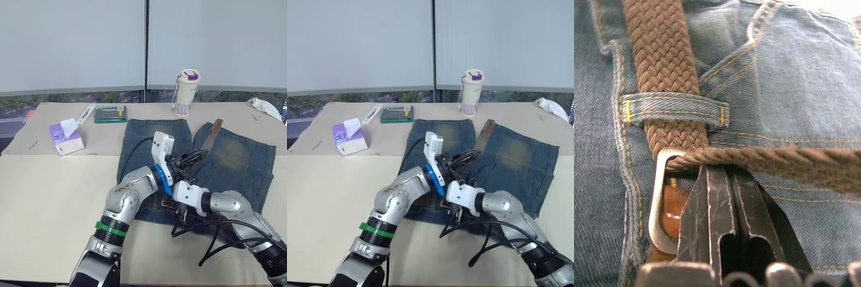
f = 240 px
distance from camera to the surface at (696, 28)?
Approx. 137 millimetres
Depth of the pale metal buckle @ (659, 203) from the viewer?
Approx. 84 millimetres
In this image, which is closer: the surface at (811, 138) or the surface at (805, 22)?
The surface at (811, 138)
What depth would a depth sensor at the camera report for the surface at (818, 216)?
Approx. 117 millimetres
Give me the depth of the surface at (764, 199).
Approx. 70 millimetres
